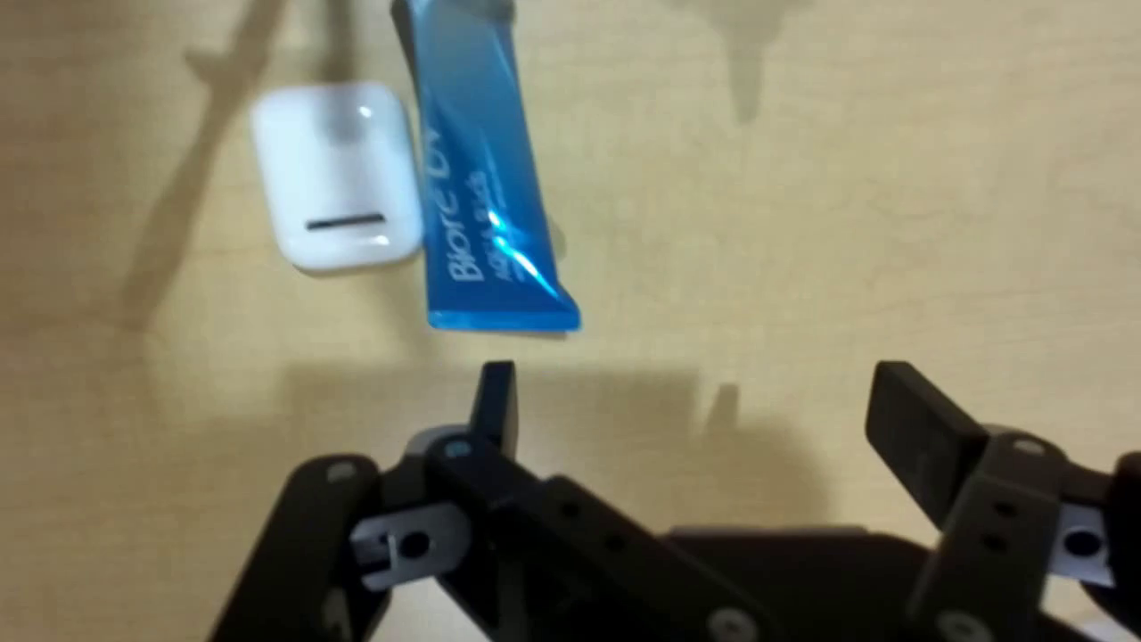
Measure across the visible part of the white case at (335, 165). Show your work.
Actual size ≈ 5.3 cm
Edge pixels: (322, 84), (352, 267)
Size in pixels = √((352 − 322)² + (267 − 84)²) = 185 px
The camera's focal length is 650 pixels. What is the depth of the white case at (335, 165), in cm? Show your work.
Distance from the camera = focal length × actual size / size in pixels = 650 × 5.3 / 185 = 18.6 cm
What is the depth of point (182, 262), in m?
0.204
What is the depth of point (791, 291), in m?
0.252
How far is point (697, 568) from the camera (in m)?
0.078
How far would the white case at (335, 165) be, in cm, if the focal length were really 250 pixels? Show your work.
Distance from the camera = focal length × actual size / size in pixels = 250 × 5.3 / 185 = 7.2 cm
